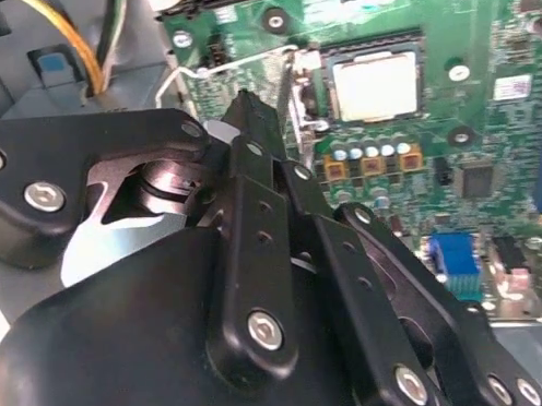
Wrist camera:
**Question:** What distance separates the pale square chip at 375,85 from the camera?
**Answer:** 19.0 cm.

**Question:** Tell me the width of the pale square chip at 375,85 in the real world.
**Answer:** 3.5 cm.

